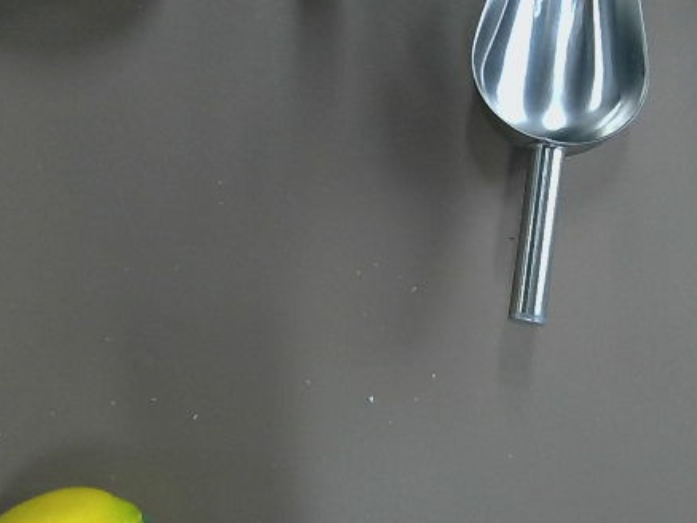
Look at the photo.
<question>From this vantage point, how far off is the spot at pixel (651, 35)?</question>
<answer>The camera sees the spot at pixel (651, 35) at a depth of 427mm.</answer>
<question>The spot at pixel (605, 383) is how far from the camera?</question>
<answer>In camera coordinates, the spot at pixel (605, 383) has a depth of 416mm.</answer>
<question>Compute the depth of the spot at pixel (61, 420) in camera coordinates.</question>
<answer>The spot at pixel (61, 420) appears at a camera distance of 424mm.</answer>
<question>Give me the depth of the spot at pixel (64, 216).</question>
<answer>In this image, the depth of the spot at pixel (64, 216) is roughly 430mm.</answer>
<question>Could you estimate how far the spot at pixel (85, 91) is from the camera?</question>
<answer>The picture puts the spot at pixel (85, 91) at a depth of 434mm.</answer>
